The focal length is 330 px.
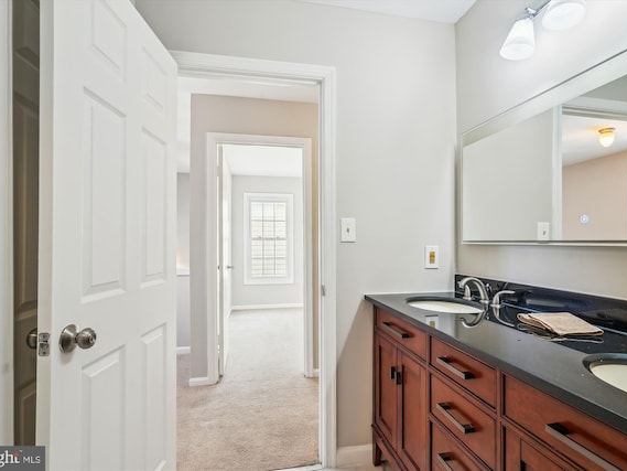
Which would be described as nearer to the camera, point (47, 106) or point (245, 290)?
point (47, 106)

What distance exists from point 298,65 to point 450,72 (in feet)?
3.04

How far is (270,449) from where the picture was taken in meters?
1.92

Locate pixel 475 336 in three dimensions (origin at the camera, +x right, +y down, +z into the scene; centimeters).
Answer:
(52, 32, 103)

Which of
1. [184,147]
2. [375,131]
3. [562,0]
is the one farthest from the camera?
[184,147]

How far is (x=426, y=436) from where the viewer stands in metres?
1.24

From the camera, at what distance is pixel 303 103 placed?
2.99 meters

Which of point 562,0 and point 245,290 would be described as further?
point 245,290

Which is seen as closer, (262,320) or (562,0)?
(562,0)

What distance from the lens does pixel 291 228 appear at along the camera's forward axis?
6196 mm

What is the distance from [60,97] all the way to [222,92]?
1980 mm

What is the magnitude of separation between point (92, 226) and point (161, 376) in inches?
31.6

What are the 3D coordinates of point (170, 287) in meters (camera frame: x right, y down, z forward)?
(-0.68, 0.25, 1.59)

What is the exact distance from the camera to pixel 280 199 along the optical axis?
6.17m

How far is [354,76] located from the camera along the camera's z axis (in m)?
1.84

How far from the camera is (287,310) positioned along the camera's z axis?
5959 mm

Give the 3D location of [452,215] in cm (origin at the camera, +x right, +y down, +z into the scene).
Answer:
(83, -12, 195)

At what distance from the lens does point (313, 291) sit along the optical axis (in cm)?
294

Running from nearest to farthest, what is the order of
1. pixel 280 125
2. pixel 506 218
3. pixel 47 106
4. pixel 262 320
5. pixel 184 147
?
pixel 47 106 → pixel 506 218 → pixel 280 125 → pixel 184 147 → pixel 262 320

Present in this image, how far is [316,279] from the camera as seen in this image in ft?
9.70

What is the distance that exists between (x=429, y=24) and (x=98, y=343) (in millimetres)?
2279

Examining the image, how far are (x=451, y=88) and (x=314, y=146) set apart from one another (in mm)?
1335

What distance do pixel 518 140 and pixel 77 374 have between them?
1945 mm
